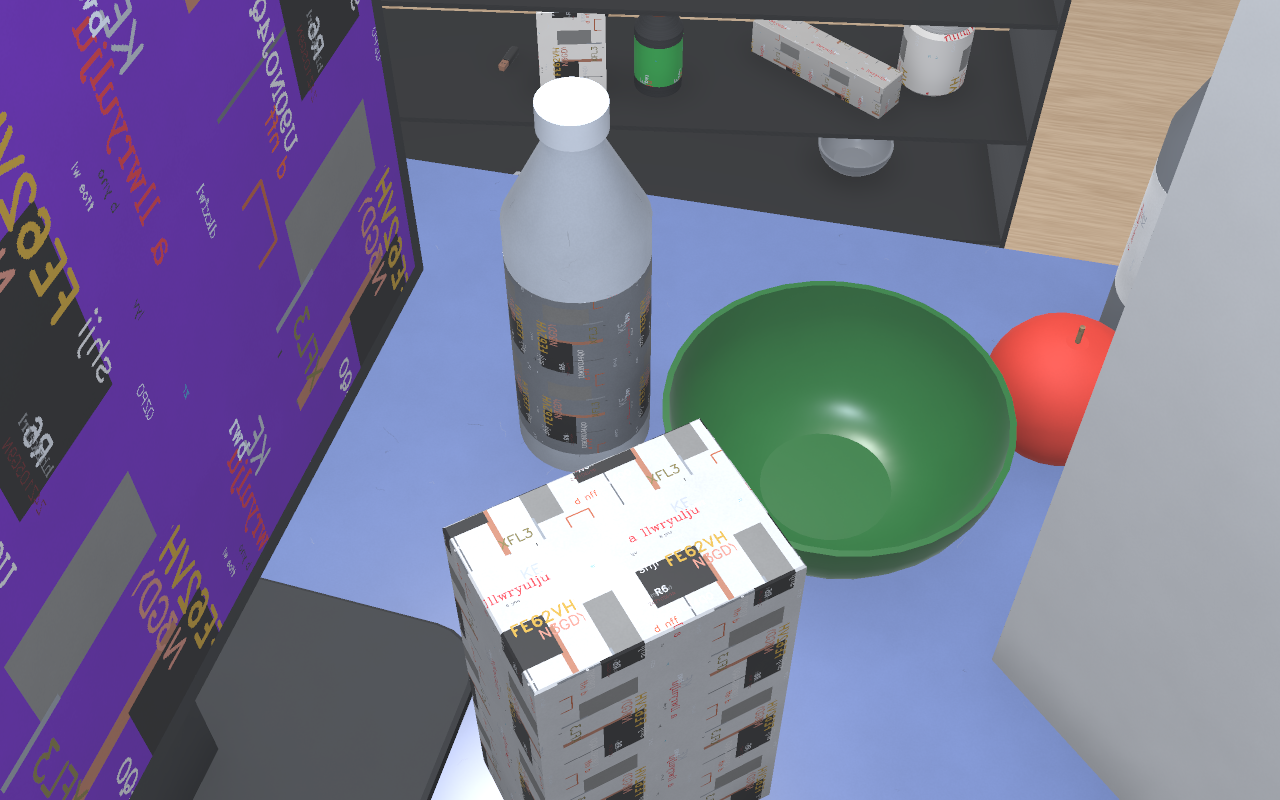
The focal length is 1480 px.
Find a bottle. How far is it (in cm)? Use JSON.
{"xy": [578, 284], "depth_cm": 61.3}
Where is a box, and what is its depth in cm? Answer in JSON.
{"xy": [630, 628], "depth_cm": 46.1}
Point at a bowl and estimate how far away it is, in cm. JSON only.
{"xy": [850, 420], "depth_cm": 72.8}
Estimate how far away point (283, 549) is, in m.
0.687
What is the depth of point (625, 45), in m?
1.770
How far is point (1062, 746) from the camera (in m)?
0.625
